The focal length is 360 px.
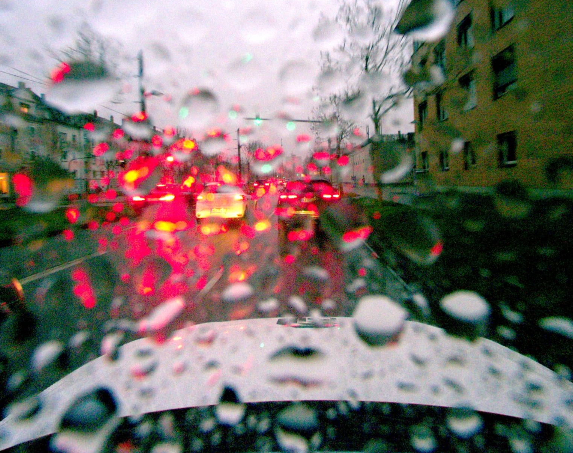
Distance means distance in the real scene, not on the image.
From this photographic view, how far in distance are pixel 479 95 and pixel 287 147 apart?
1413 centimetres

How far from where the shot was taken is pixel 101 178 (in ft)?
244

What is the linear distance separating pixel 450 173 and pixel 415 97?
11.2 m

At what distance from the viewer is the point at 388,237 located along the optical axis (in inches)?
329

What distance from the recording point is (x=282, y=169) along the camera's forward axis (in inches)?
377

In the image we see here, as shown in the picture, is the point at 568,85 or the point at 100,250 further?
the point at 568,85

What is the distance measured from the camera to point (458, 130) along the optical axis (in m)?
21.0

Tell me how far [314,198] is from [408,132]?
42090 mm

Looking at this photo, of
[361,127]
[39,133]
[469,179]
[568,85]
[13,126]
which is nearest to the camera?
[568,85]

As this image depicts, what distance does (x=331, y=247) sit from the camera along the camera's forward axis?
9.62 meters

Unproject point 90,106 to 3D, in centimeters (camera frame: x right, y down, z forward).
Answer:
(-821, -497, 1512)

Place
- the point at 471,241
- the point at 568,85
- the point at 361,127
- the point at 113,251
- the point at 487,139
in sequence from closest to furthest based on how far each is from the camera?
1. the point at 471,241
2. the point at 113,251
3. the point at 568,85
4. the point at 487,139
5. the point at 361,127

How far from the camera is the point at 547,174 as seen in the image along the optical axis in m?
13.6

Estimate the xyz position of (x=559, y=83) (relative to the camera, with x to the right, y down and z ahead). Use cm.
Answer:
(996, -509, 1230)

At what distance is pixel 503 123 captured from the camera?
53.1 feet

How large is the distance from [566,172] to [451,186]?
10.3 meters

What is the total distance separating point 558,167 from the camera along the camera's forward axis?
1298 cm

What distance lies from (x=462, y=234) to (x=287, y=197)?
4316 millimetres

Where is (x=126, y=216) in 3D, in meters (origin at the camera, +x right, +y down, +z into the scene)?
(-6.27, -0.43, 14.70)

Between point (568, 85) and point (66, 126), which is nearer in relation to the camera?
point (568, 85)

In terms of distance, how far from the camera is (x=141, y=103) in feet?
62.8

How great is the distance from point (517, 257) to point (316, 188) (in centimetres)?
516

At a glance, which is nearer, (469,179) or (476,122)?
(476,122)
